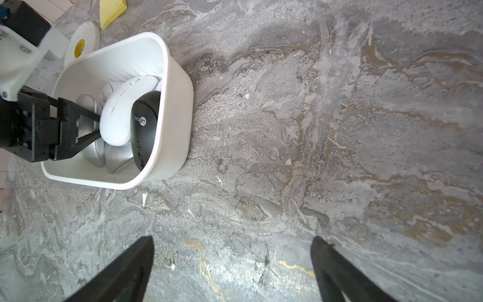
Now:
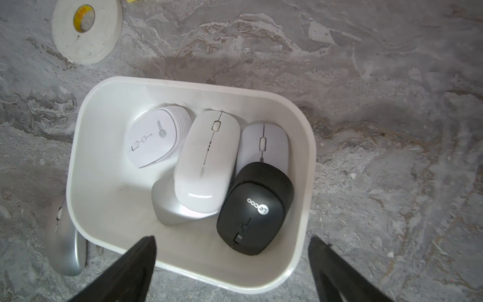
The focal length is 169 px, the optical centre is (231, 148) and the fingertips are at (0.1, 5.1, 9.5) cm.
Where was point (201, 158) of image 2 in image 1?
[114, 101]
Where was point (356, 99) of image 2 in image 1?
[244, 32]
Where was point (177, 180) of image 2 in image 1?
[100, 123]
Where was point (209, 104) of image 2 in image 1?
[132, 68]
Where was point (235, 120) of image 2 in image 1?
[155, 78]
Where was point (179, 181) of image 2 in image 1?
[101, 123]
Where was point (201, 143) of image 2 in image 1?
[119, 92]
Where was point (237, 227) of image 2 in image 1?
[135, 147]
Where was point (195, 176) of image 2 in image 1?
[109, 114]
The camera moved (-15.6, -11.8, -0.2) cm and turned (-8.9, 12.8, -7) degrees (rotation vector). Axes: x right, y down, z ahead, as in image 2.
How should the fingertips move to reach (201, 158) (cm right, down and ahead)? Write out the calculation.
In image 1: (114, 101)
Lens distortion: small
Without the rotation = (114, 101) rotated by (8.9, -12.8, 7) degrees = (45, 35)
Shift in x = 45 - 201 = -156 px
Pixels from centre = 45 - 231 = -186 px
Depth = (focal length · move right - pixels from centre · move ahead) / shift = (169 · (-15.6) - (-186) · (-0.2)) / (-156) = (-2636.4 - 37.2) / (-156) = -2673.6 / (-156) = 17.1 cm
Right of the camera = (x - centre x) · depth / focal length = (201 - 231) · 17.1 / 169 = -3.0 cm
Down from the camera = (y - centre y) · depth / focal length = (158 - 148) · 17.1 / 169 = 1.0 cm
Offset = (right, down, depth) - fingertips = (-3.0, 1.0, 17.1) - (0.1, 5.1, 9.5) = (-3.1, -4.1, 7.6) cm
Between the fingers? no
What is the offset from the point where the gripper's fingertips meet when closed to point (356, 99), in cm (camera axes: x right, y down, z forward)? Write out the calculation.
In image 1: (244, 32)
Lens distortion: small
Without the rotation = (244, 32) rotated by (8.9, -12.8, 7) degrees = (223, -11)
Shift in x = 223 - 356 = -133 px
Pixels from centre = 223 - 231 = -8 px
Depth = (focal length · move right - pixels from centre · move ahead) / shift = (169 · (-15.6) - (-8) · (-0.2)) / (-133) = (-2636.4 - 1.6) / (-133) = -2638 / (-133) = 19.8 cm
Right of the camera ≈ 14.7 cm
Down from the camera ≈ -5.3 cm
Offset = (right, down, depth) - fingertips = (14.7, -5.3, 19.8) - (0.1, 5.1, 9.5) = (14.6, -10.4, 10.3) cm
Between the fingers? no
